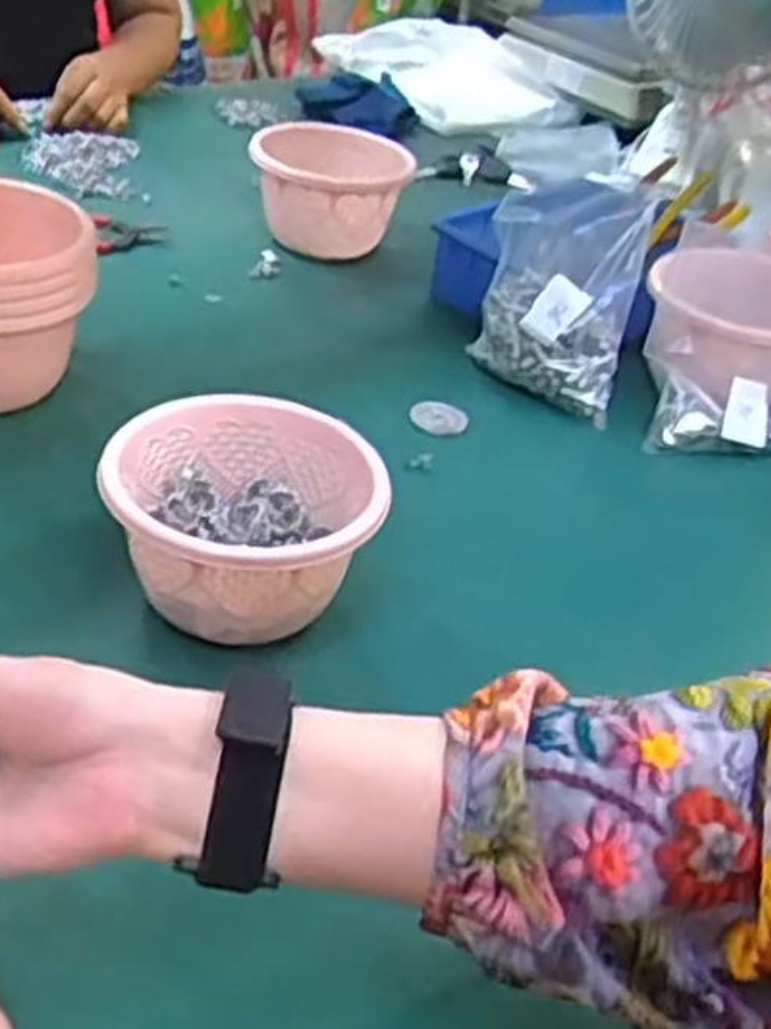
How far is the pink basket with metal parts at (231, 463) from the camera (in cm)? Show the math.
Edge pixels: (99, 496), (391, 496)
True span ~ 16.2 cm
Span in pixels = 391 - 99 = 292 px
Focal length ~ 1110 px
Distance = focal length * true span / span in pixels = 1110 * 16.2 / 292 = 61.6 cm
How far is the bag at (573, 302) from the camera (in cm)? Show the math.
Edge pixels: (604, 178), (554, 405)
True span ~ 18.2 cm
Span in pixels = sqrt((604 - 554)**2 + (405 - 178)**2) = 232 px
Distance = focal length * true span / span in pixels = 1110 * 18.2 / 232 = 87.1 cm
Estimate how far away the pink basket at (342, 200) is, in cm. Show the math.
Edge pixels: (250, 160), (416, 160)
True span ~ 16.1 cm
Span in pixels = 416 - 250 = 166 px
Distance = focal length * true span / span in pixels = 1110 * 16.1 / 166 = 107.7 cm
